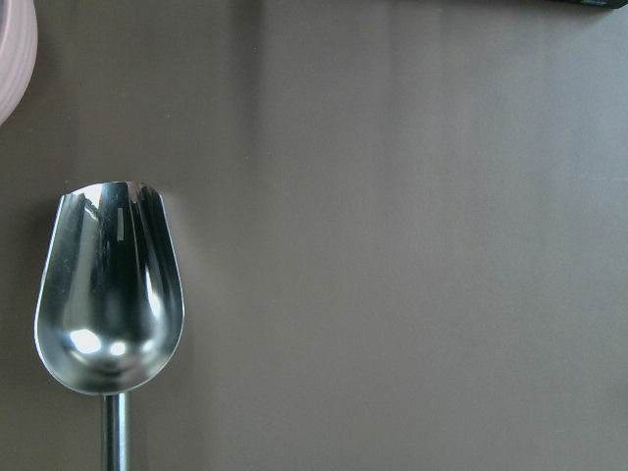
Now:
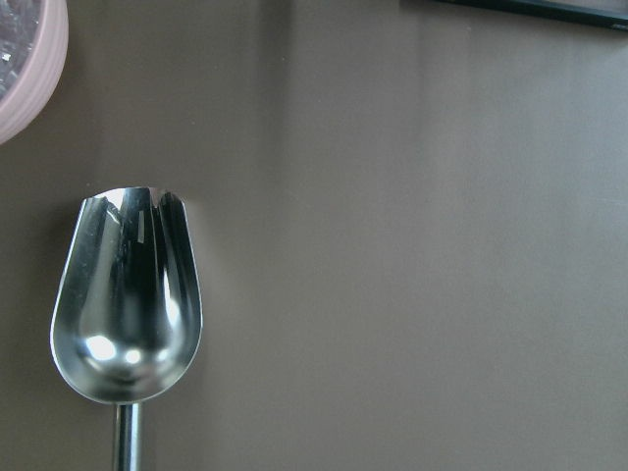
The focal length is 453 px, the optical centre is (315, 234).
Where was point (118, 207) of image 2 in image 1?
[96, 203]
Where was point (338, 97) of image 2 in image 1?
[311, 84]
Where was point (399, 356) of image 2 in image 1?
[384, 338]
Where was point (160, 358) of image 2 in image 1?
[145, 349]
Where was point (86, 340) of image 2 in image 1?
[71, 335]
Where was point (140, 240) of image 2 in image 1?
[120, 236]
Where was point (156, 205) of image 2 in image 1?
[134, 200]
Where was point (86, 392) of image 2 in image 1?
[72, 385]
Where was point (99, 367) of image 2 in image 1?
[84, 360]
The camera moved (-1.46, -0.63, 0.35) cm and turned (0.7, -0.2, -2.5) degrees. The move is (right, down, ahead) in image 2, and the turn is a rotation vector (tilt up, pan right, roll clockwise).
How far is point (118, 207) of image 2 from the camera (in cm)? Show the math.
In image 1: (96, 203)
Lens distortion: small
Without the rotation = (96, 203) rotated by (-0.7, 0.2, 2.5) degrees = (100, 199)
Parallax in x = 100 − 118 = -18 px
Pixels from centre = 100 − 315 = -215 px
Depth = (focal length × move right − pixels from centre × move ahead) ÷ parallax = (453 × (-1.46) − (-215) × 0.35) ÷ (-18) = (-661.38 − (-75.25)) ÷ (-18) = -586.13 ÷ (-18) = 32.6 cm
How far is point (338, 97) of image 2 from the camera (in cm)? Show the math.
In image 1: (311, 84)
Lens distortion: small
Without the rotation = (311, 84) rotated by (-0.7, 0.2, 2.5) degrees = (319, 90)
Parallax in x = 319 − 338 = -19 px
Pixels from centre = 319 − 315 = 4 px
Depth = (focal length × move right − pixels from centre × move ahead) ÷ parallax = (453 × (-1.46) − 4 × 0.35) ÷ (-19) = (-661.38 − 1.4) ÷ (-19) = -662.78 ÷ (-19) = 34.9 cm
